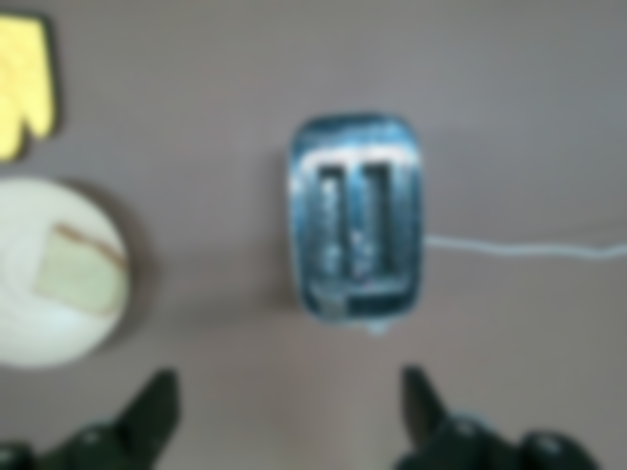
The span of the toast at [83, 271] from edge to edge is 14.6cm.
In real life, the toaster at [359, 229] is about 24.5cm long.
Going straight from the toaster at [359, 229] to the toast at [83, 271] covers 44.4cm.
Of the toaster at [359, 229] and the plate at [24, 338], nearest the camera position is the toaster.
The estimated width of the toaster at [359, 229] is 15.5cm.
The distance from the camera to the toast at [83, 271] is 59.1cm.
